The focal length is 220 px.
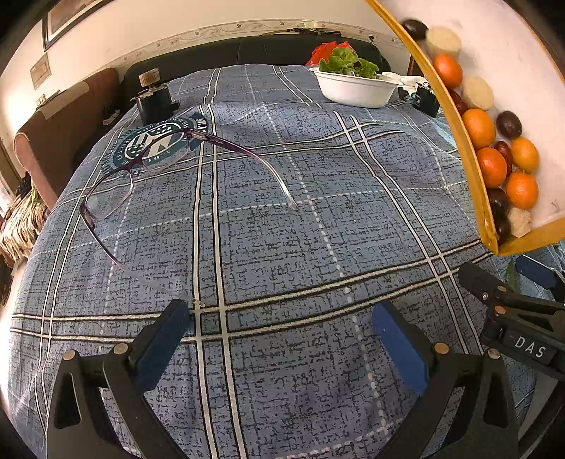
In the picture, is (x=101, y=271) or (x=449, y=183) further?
(x=449, y=183)

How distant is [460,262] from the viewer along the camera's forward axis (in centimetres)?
12.7

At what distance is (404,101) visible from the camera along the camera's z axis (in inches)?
12.28

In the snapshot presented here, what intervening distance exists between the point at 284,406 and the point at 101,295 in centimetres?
13.7

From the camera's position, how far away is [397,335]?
0.249ft

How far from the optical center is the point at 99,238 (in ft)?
0.452

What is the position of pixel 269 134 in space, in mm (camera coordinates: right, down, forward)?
(-14, -115, 222)

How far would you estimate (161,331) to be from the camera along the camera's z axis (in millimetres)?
74

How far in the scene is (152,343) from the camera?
65 mm

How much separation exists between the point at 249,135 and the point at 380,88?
20.3 cm

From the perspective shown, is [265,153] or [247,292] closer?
[247,292]

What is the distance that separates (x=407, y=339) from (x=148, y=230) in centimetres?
17.4

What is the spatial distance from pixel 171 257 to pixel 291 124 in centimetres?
18.6

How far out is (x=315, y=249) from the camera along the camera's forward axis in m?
0.135

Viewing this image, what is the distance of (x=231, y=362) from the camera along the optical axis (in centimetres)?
9.5

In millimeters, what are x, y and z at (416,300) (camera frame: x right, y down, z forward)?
(84, 39, 112)

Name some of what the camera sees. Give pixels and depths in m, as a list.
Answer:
- plaid cloth (283, 247): 0.136 m
- round crest (155, 145): 0.219 m
